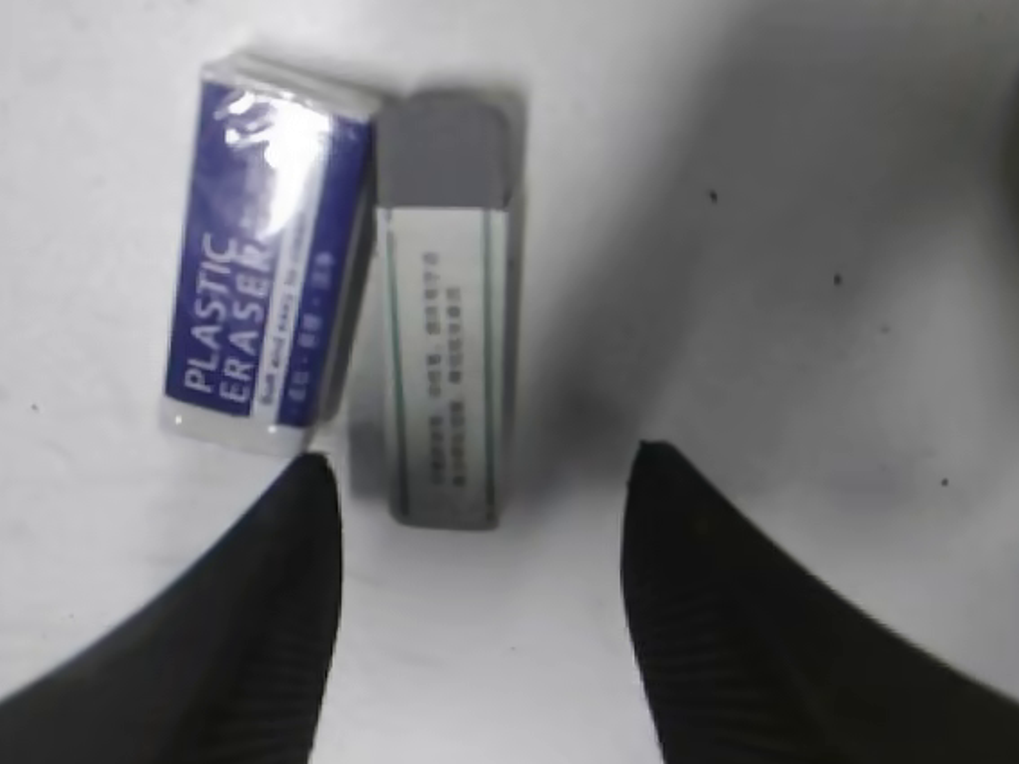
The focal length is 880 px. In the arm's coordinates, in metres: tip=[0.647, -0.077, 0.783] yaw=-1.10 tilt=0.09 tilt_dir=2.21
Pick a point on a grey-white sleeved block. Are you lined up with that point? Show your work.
Grey-white sleeved block: pixel (448, 353)
Spot straight below the gripper: (484, 520)
Offset right in the image ≈ -0.003 m
Offset up in the image ≈ 0.029 m
Image right, in the arm's axes = (cos(yaw), sin(yaw)) = (cos(-1.10), sin(-1.10)) = (0.454, -0.891)
Image up, in the arm's axes = (-sin(yaw), cos(yaw)) = (0.891, 0.454)
Move = offset right * image right + offset up * image up = -0.003 * (0.454, -0.891) + 0.029 * (0.891, 0.454) = (0.024, 0.016) m
New position = tip + move = (0.647, -0.077) + (0.024, 0.016) = (0.671, -0.061) m
Distance to move = sqrt(0.024^2 + 0.016^2) = 0.029 m
Lined up (within 0.02 m)? 0.029 >= 0.02, so no
